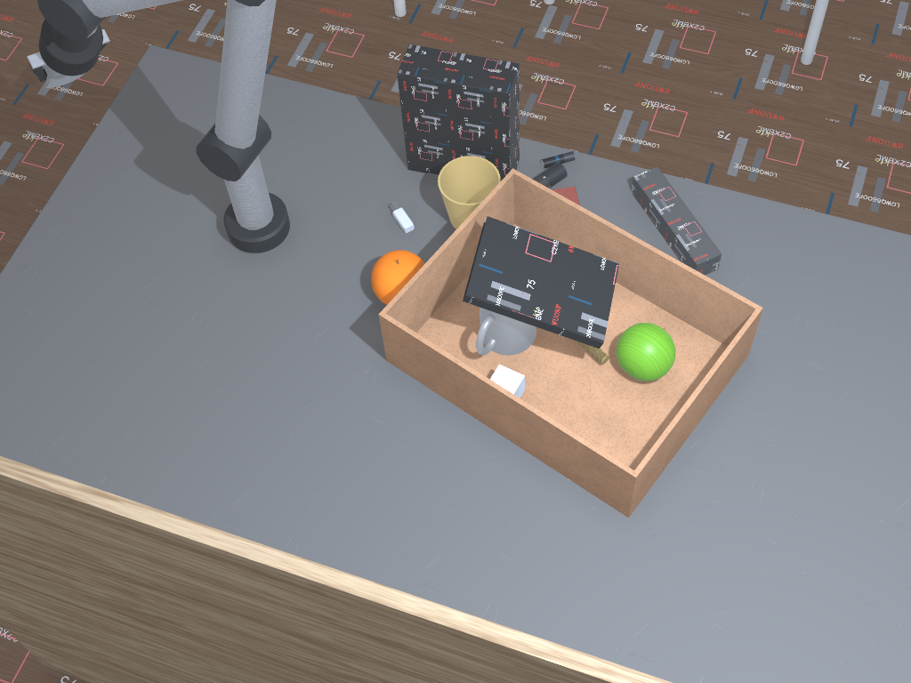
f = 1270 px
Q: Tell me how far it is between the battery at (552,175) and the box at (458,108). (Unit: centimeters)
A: 19
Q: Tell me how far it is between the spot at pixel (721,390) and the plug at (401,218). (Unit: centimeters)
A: 53
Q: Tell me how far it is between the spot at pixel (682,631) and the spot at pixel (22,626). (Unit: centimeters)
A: 117
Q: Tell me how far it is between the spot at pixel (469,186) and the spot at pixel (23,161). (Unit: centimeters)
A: 157
